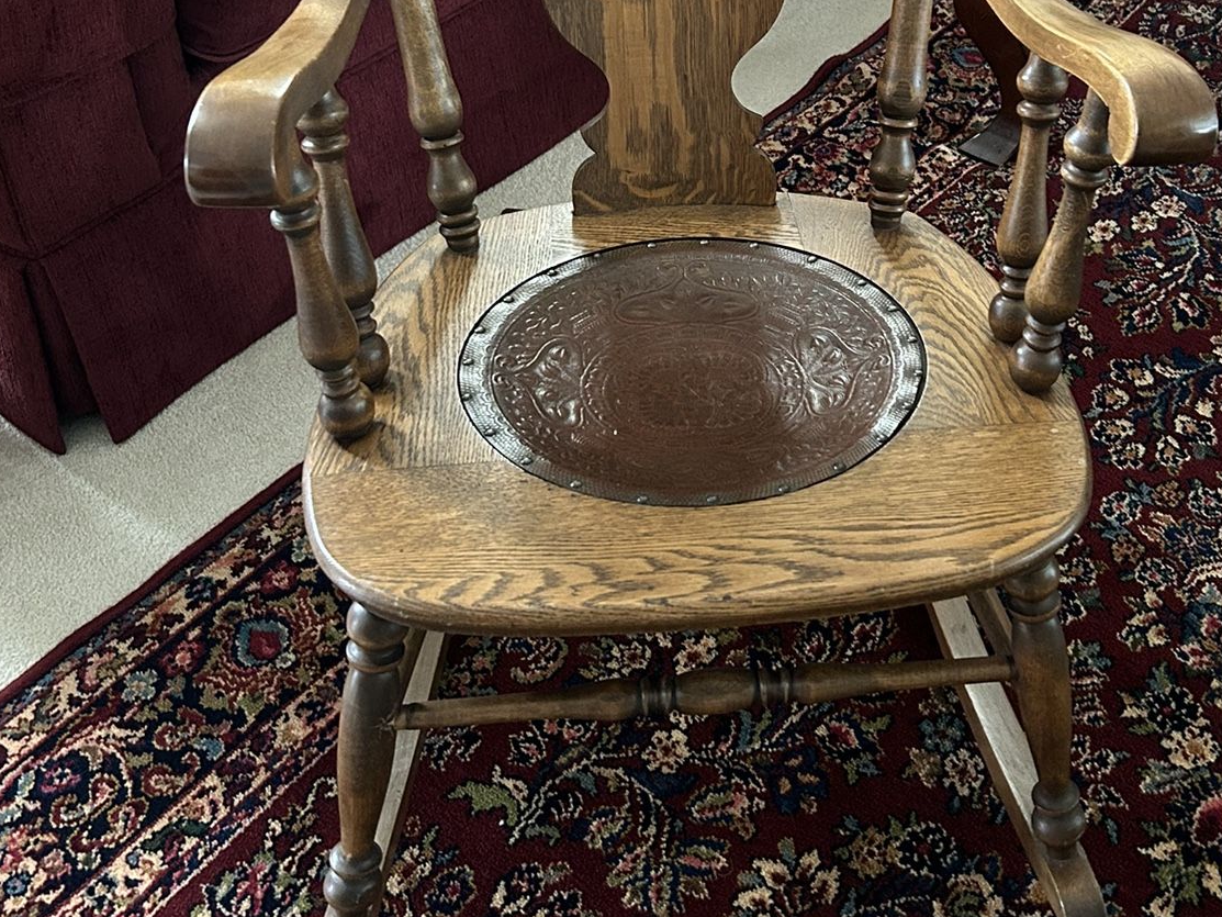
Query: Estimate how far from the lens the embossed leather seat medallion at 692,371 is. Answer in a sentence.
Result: Looking through the camera, the embossed leather seat medallion at 692,371 is about 132 centimetres away.
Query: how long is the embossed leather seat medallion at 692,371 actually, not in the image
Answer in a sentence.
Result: The estimated length of the embossed leather seat medallion at 692,371 is 28 centimetres.
